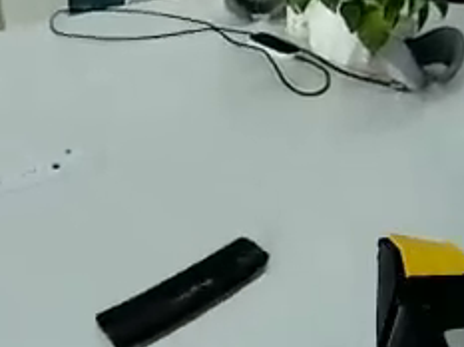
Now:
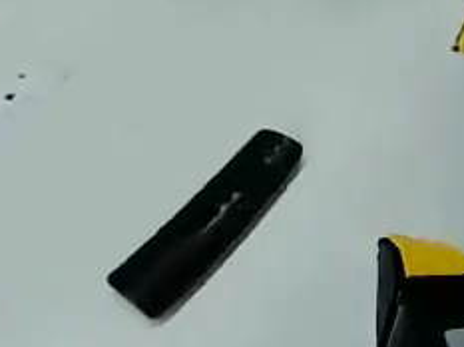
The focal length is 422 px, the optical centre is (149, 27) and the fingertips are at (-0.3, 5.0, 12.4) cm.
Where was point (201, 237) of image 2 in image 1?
[173, 305]
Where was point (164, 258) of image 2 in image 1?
[143, 312]
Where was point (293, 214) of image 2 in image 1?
[250, 305]
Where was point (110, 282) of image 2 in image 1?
[97, 319]
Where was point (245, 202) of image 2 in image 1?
[214, 287]
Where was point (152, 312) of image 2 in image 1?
[122, 346]
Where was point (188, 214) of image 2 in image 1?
[170, 284]
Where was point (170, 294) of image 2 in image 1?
[139, 337]
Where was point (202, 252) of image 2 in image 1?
[171, 316]
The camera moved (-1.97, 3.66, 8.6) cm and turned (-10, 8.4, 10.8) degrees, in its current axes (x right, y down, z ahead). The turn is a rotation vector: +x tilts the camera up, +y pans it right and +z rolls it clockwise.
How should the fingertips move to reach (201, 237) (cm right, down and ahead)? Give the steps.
In image 1: (173, 305)
Lens distortion: too large to triangulate
Estimated depth: about 21.9 cm
Right of the camera: about 2.9 cm
Down from the camera: about 12.0 cm
Offset = (right, down, depth) - fingertips = (2.9, 12.0, 21.9) - (-0.3, 5.0, 12.4) = (3.2, 7.0, 9.5) cm
Is that point where the fingertips would close? no
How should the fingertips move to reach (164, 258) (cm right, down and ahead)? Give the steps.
In image 1: (143, 312)
Lens distortion: too large to triangulate
Estimated depth: about 21.0 cm
Right of the camera: about 0.8 cm
Down from the camera: about 12.8 cm
Offset = (right, down, depth) - fingertips = (0.8, 12.8, 21.0) - (-0.3, 5.0, 12.4) = (1.1, 7.8, 8.6) cm
Is that point where the fingertips would close? no
